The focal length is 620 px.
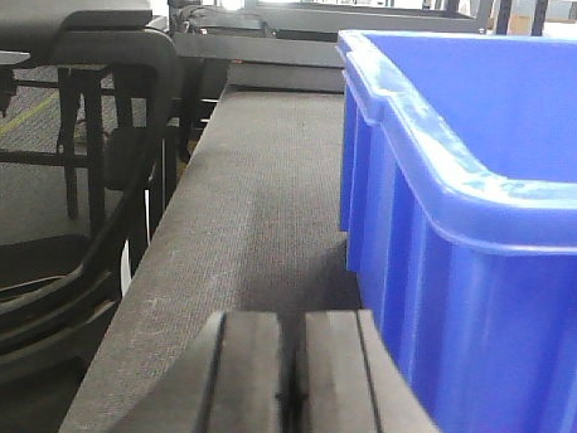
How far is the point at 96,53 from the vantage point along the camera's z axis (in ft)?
2.044

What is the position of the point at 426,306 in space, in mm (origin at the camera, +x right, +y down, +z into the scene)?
(52, 34, 237)

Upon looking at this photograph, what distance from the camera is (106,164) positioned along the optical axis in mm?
755

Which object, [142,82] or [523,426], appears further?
[142,82]

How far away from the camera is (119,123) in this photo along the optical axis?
0.717 m

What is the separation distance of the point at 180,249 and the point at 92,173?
0.300 metres

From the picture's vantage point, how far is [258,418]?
3.10 inches

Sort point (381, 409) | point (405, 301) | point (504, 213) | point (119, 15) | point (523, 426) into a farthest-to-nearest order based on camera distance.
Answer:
point (119, 15) → point (405, 301) → point (523, 426) → point (504, 213) → point (381, 409)

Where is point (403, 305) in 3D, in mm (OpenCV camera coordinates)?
(53, 41, 290)

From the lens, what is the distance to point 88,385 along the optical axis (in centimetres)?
36.1

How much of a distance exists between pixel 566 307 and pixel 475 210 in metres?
0.048

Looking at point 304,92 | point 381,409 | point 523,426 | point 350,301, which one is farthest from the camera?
point 304,92

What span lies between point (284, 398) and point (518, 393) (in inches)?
6.17

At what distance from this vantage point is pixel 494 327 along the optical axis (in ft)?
0.670

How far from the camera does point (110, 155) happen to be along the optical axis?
74.7 cm

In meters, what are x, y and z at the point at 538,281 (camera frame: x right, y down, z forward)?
(0.077, 0.020, 0.195)

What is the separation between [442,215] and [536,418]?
86 mm

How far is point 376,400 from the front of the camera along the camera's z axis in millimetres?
82

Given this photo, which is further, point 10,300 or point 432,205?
point 10,300

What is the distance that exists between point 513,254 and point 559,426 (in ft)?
0.232

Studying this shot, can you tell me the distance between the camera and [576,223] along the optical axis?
175 mm

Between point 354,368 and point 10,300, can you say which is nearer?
point 354,368

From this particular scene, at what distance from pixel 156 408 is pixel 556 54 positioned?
469mm
